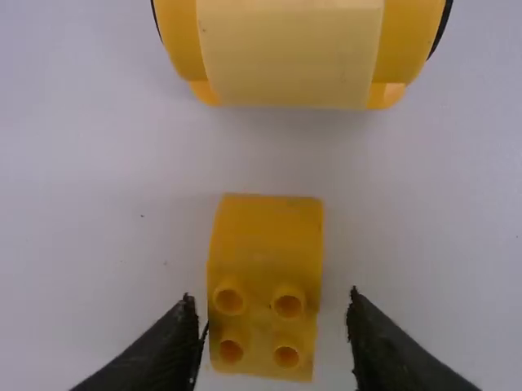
Find the small yellow block. Give the pixel, then the depth in cm.

x=265, y=281, 8 cm

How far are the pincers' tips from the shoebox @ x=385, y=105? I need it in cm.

Not found.

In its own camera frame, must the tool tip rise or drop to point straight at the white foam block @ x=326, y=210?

Can't see any white foam block.

